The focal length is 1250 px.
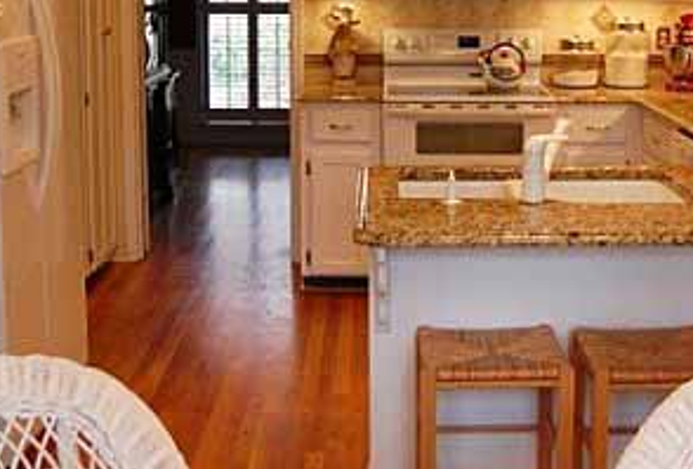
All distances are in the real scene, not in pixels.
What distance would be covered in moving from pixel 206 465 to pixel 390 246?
1.36 metres

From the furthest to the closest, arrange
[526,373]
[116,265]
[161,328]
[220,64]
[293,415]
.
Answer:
[220,64], [116,265], [161,328], [293,415], [526,373]

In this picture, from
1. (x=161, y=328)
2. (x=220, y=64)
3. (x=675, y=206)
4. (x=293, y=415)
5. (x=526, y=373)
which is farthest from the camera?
(x=220, y=64)

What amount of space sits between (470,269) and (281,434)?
140 cm

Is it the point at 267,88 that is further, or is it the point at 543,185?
the point at 267,88

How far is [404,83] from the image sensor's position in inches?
239

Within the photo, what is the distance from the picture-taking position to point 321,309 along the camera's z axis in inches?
224

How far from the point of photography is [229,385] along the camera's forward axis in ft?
15.6

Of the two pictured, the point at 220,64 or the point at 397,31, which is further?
the point at 220,64

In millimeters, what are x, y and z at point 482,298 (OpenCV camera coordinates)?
(337, 157, 3115)

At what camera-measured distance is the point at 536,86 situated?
19.9 feet

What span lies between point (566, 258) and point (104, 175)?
3668mm

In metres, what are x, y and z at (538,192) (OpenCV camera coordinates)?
(0.51, -0.11, 3.28)

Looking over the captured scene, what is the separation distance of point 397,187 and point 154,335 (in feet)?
7.05

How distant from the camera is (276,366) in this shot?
4.95 meters

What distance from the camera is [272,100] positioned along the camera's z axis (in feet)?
34.1

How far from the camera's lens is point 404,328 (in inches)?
123

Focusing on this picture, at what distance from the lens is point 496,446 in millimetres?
3150

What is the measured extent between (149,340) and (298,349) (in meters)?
0.64

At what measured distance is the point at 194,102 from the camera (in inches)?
409

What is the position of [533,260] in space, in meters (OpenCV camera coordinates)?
(0.46, 0.06, 3.10)

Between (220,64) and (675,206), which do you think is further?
(220,64)

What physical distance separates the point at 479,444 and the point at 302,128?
2947mm
